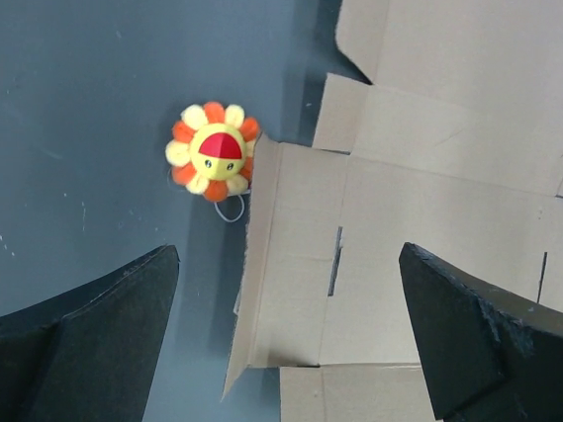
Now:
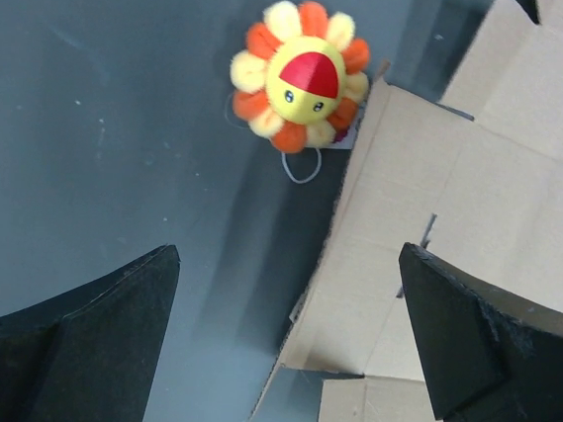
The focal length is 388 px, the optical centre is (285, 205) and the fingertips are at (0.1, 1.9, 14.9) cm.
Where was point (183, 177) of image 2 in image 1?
[146, 233]
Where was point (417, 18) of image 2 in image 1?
[289, 96]
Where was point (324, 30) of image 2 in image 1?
[222, 117]
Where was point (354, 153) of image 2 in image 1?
[266, 193]
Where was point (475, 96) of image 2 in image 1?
[345, 138]
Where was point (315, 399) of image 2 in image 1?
[276, 384]
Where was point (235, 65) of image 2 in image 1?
[169, 150]
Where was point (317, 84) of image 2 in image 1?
[225, 152]
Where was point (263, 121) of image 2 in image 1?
[195, 183]
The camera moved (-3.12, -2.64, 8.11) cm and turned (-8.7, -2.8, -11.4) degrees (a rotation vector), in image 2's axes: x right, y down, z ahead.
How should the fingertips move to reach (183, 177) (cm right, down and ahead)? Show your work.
Match in image 1: (146, 233)
Lens distortion: small
Corrected for the turn = (146, 233) rotated by (8.7, 2.8, 11.4) degrees = (169, 148)
Parallax in y = 148 − 177 = -29 px
Pixels from centre = 148 − 205 = -57 px
Depth = (focal length × move down − pixels from centre × move ahead) ÷ parallax = (388 × (-2.64) − (-57) × 8.11) ÷ (-29) = (-1024.32 − (-462.27)) ÷ (-29) = -562.05 ÷ (-29) = 19.4 cm
Right of the camera = (x − centre x) × depth ÷ focal length = (183 − 285) × 19.4 ÷ 388 = -5.1 cm
Down from the camera = (y − centre y) × depth ÷ focal length = (177 − 205) × 19.4 ÷ 388 = -1.4 cm
From the fingertips = (right, down, depth) − fingertips = (-5.1, -1.4, 19.4) − (0.1, 1.9, 14.9) = (-5.2, -3.3, 4.5) cm
Would the fingertips close on that exact spot? no
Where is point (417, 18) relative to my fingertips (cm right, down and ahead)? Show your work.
Match in image 1: (289, 96)
Lens distortion: small
Corrected for the turn = (289, 96) rotated by (8.7, 2.8, 11.4) degrees = (338, 34)
Parallax in x = 338 − 417 = -79 px
Pixels from centre = 338 − 285 = 53 px
Depth = (focal length × move right − pixels from centre × move ahead) ÷ parallax = (388 × (-3.12) − 53 × 8.11) ÷ (-79) = (-1210.56 − 429.83) ÷ (-79) = -1640.39 ÷ (-79) = 20.8 cm
Right of the camera ≈ 7.2 cm
Down from the camera ≈ -10.2 cm
From the fingertips = (right, down, depth) − fingertips = (7.2, -10.2, 20.8) − (0.1, 1.9, 14.9) = (7.1, -12.1, 5.9) cm
Would the fingertips close on that exact spot? no
